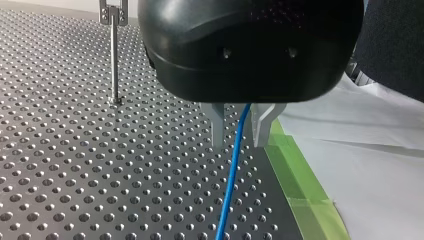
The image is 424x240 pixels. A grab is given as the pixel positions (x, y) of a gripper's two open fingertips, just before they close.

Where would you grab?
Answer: [[213, 135], [265, 143]]

